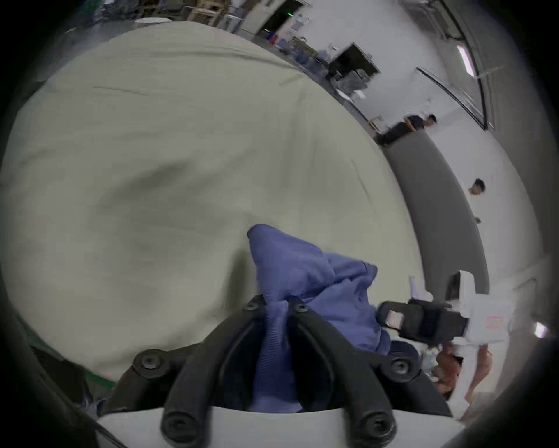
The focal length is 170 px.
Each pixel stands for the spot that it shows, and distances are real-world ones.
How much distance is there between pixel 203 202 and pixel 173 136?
0.113 m

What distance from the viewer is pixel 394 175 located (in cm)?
121.1

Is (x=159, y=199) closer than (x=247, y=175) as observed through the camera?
Yes

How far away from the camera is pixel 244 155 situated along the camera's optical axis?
0.243 metres

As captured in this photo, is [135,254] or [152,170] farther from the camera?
[152,170]

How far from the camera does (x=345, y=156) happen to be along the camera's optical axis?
1.755ft

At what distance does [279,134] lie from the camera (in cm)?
32.2

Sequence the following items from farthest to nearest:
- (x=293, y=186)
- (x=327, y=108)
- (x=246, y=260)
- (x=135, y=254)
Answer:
(x=327, y=108)
(x=293, y=186)
(x=246, y=260)
(x=135, y=254)

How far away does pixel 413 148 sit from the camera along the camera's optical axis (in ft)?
3.512

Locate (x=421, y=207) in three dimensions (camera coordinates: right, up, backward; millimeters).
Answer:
(1088, 132, -963)

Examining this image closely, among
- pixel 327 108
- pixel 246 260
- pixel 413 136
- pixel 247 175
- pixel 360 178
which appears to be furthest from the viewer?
pixel 413 136

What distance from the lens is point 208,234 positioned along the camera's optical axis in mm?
175

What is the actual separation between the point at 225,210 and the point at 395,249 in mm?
664

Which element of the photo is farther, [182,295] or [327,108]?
[327,108]

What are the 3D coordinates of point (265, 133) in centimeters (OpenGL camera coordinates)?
(-2.8, 18.0, -29.4)

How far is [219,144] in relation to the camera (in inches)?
8.70

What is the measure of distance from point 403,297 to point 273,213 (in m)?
0.668

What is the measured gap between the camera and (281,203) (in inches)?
10.16

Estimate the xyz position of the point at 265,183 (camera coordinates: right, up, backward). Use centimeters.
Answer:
(-2.1, 6.5, -25.3)

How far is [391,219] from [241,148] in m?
0.722

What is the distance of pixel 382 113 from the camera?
551.0 cm

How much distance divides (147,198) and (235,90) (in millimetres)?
318

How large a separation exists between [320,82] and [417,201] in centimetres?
505.7
